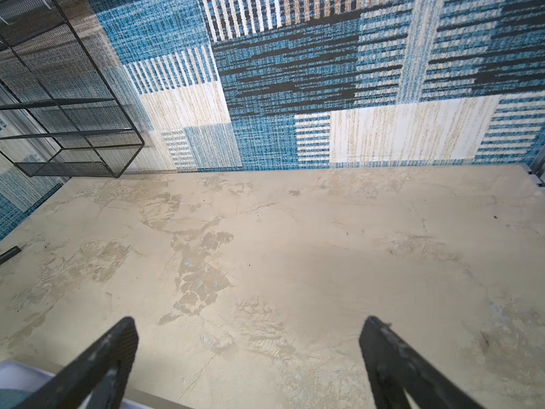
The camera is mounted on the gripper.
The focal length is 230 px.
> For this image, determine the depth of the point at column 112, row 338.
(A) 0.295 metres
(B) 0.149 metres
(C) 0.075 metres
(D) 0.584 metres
C
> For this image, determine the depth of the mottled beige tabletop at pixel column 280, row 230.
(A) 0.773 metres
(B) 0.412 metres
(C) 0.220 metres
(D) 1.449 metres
B
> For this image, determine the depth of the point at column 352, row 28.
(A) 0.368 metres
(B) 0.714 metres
A
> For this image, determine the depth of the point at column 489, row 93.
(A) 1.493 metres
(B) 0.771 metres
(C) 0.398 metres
C
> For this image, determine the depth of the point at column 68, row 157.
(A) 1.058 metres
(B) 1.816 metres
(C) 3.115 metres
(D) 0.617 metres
D
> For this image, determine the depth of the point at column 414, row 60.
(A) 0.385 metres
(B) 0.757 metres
A
